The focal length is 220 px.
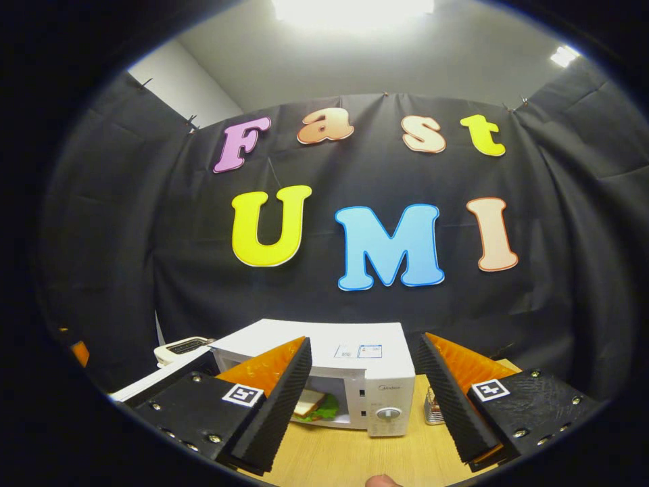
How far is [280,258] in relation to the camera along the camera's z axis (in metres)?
0.708

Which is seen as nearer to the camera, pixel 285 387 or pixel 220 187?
pixel 285 387

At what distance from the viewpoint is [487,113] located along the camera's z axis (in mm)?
662

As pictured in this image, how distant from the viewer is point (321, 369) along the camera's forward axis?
1.002ft

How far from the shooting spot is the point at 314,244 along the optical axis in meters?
0.713

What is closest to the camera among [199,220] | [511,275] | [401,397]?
[401,397]

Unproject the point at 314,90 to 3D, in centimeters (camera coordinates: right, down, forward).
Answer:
(-20.6, -180.0, 175.1)

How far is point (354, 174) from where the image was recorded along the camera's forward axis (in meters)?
0.736

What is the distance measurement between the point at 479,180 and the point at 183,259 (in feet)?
4.138

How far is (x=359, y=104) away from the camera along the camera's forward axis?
79.9 cm

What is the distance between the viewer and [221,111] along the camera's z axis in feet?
5.622

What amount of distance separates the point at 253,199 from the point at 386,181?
0.491 metres

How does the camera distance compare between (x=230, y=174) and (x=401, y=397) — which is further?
(x=230, y=174)

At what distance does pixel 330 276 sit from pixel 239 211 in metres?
0.442

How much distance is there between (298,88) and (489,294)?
2491 mm

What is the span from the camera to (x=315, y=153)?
778mm

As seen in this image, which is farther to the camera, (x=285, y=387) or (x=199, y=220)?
(x=199, y=220)

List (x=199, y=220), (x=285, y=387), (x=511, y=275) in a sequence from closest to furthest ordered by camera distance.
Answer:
(x=285, y=387) < (x=511, y=275) < (x=199, y=220)

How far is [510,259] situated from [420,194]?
43.4 cm

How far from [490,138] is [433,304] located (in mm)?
858

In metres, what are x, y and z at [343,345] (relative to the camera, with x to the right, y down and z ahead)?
(0.030, 0.235, 0.398)

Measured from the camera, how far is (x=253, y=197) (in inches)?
30.80

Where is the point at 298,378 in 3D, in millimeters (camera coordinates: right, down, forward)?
(-20, 91, 107)
